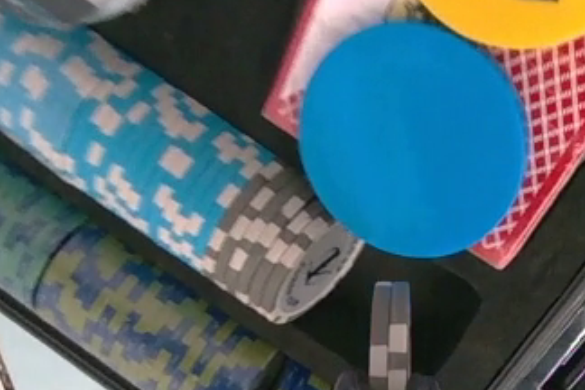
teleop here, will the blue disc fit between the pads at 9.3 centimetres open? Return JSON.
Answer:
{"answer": true}
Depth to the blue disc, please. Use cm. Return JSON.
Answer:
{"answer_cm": 16.0}
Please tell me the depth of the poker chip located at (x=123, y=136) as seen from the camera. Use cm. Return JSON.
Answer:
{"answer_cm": 18.6}
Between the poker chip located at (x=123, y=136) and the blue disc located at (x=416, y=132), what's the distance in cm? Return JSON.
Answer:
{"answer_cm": 7.5}
